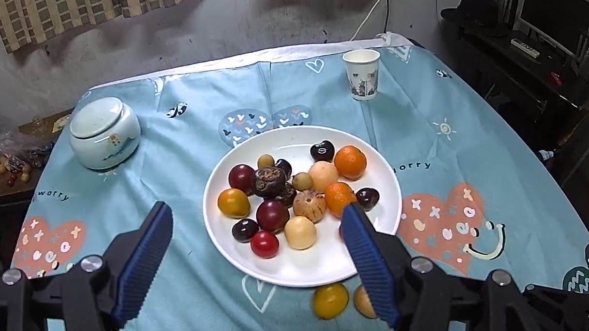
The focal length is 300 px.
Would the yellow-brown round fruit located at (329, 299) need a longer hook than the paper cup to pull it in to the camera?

No.

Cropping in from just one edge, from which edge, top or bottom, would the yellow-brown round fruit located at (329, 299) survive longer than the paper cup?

Top.

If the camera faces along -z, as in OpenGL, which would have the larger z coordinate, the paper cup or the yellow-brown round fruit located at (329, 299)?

The yellow-brown round fruit.

